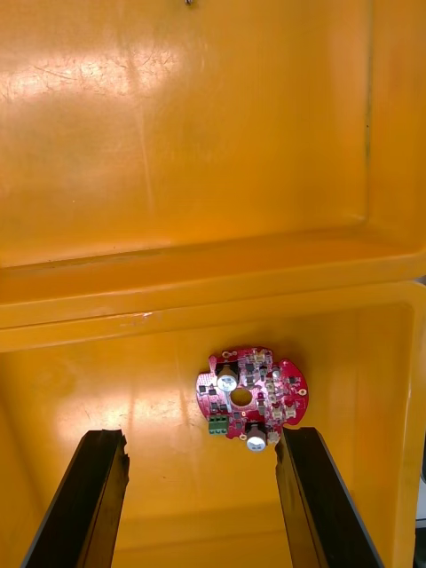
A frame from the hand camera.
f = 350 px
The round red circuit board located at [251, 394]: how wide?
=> 0.091 m.
